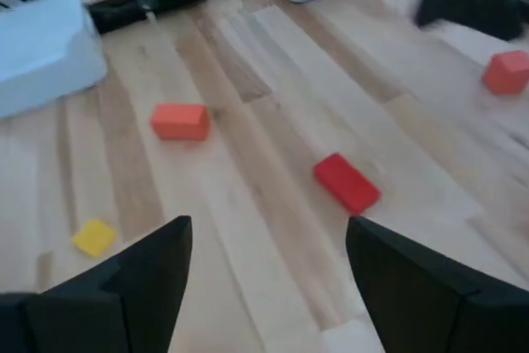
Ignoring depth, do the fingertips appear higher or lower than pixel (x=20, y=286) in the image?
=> In the image, the fingertips appear higher than pixel (x=20, y=286).
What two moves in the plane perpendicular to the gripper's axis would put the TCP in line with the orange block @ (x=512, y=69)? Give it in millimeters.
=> Move 260 mm right and 42 mm up.
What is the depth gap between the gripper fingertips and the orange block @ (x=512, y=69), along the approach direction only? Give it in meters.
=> It's 0.243 m.
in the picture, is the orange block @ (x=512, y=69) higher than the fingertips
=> Yes.
